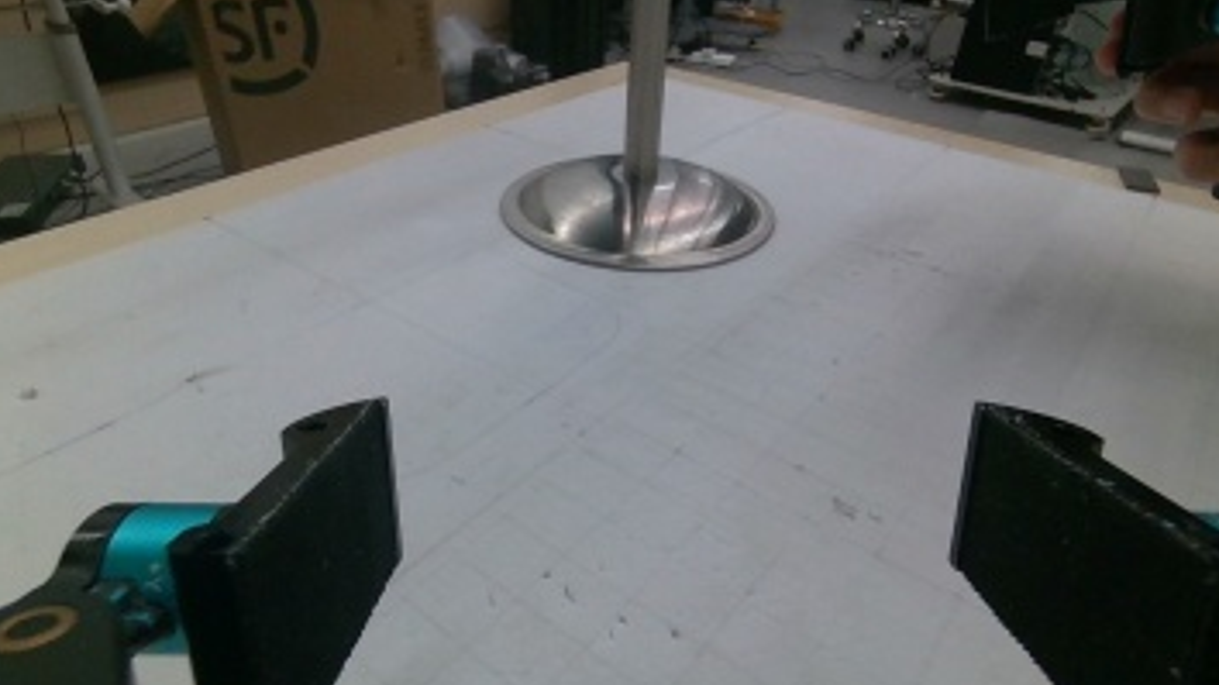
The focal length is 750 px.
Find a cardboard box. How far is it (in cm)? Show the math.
Pixel: (315, 63)
Endpoints: (202, 83), (434, 56)
Apparent span = sqrt((434 - 202)**2 + (83 - 56)**2) = 234 px
Actual span ~ 54.1 cm
Distance from the camera = focal length * actual span / apparent span = 750 * 54.1 / 234 = 173.4 cm
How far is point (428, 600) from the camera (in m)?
0.205
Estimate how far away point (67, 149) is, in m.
2.077
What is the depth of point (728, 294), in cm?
34.3
